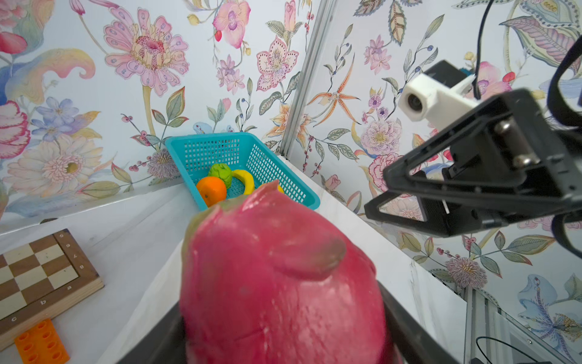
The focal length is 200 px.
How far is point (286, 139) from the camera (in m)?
0.872
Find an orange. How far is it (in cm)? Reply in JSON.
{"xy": [211, 186], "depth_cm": 48.6}
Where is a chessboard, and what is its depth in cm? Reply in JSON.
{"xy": [49, 277], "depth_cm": 29.9}
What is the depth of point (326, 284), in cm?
6.5
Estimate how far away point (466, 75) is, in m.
0.185
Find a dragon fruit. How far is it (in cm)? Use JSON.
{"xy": [282, 298], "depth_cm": 6.1}
